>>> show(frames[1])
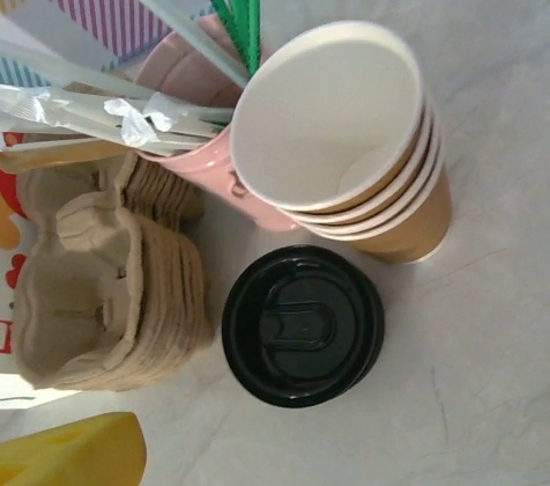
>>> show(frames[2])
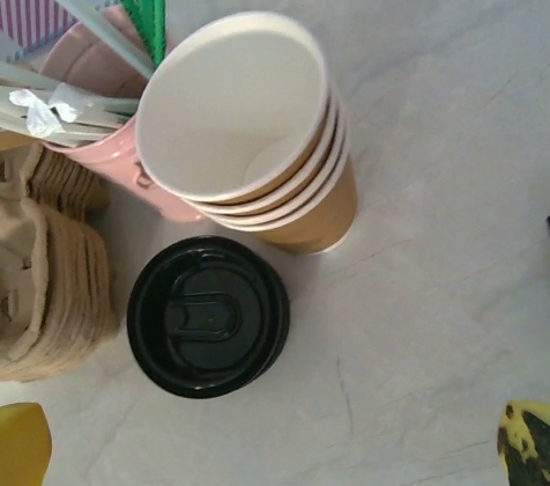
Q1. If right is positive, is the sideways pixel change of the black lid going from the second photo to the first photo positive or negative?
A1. Positive.

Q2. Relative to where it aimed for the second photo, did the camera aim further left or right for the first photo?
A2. Left.

